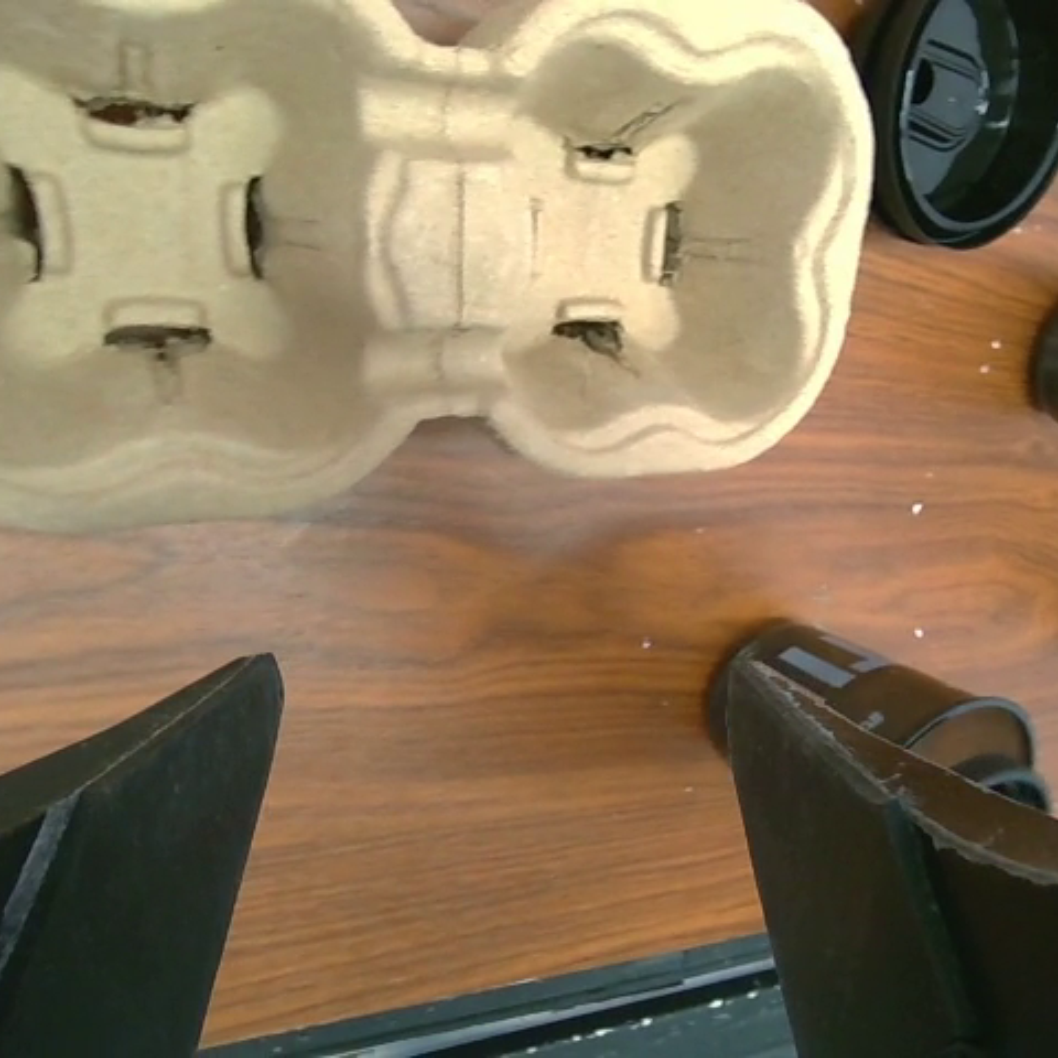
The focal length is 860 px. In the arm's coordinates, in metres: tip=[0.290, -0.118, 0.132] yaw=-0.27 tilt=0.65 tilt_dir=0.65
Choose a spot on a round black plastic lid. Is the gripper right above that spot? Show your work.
Round black plastic lid: pixel (977, 82)
Going straight down, the gripper lands at: (339, 494)
Offset right in the image ≈ 0.212 m
Offset up in the image ≈ 0.123 m
Image right, in the arm's axes = (cos(yaw), sin(yaw)) = (cos(-0.27), sin(-0.27)) = (0.964, -0.267)
Image up, in the arm's axes = (-sin(yaw), cos(yaw)) = (0.267, 0.964)
Move = offset right · image right + offset up · image up = 0.212 · (0.964, -0.267) + 0.123 · (0.267, 0.964) = (0.237, 0.062) m
New position = tip + move = (0.290, -0.118) + (0.237, 0.062) = (0.527, -0.056) m
Distance to move = √(0.237² + 0.062²) = 0.245 m
Lined up (within 0.02 m)? 0.245 ≥ 0.02, so no
